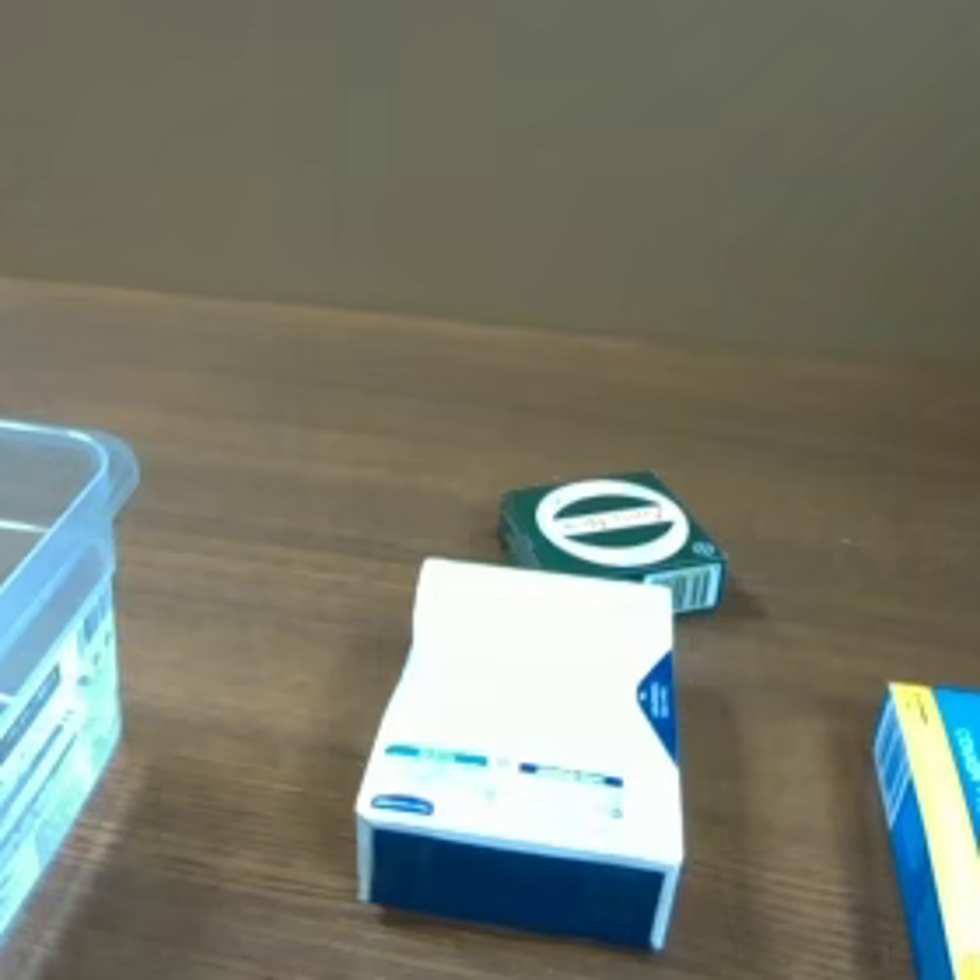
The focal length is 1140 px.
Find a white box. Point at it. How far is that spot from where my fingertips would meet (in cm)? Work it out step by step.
Where the fingertips would meet: pixel (484, 769), depth ~ 9.5 cm
White box: pixel (523, 789), depth ~ 29.2 cm
Ahead = object depth - fingertip depth = 29.2 - 9.5 = 19.7 cm
Right of the fingertips ~ 1.0 cm
Down from the fingertips ~ 7.8 cm
Distance = sqrt(ahead**2 + right**2 + down**2) = sqrt(19.7**2 + 1.0**2 + 7.8**2) = 21.2 cm
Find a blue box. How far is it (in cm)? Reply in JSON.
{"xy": [943, 726], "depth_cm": 32.8}
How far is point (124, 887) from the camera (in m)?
0.300
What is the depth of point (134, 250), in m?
0.653
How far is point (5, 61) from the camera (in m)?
0.613
